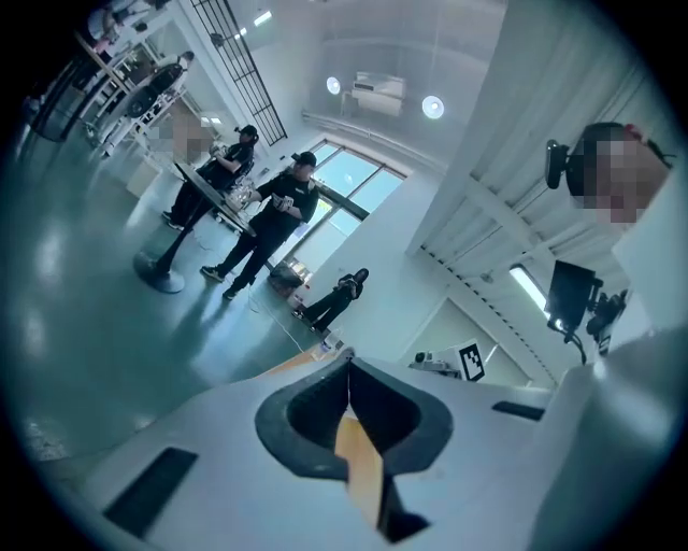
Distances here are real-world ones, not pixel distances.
From the point at x=411, y=238 to the point at x=474, y=154 it is 1.75 m.
From the lens, the point at x=337, y=308 is about 2.36 m away.
The point at x=411, y=238 has a depth from the camera of 2.70 m.
The camera is separated from the point at x=339, y=232 by 3.19 m.
The point at x=474, y=154 appears at a camera distance of 0.99 m.
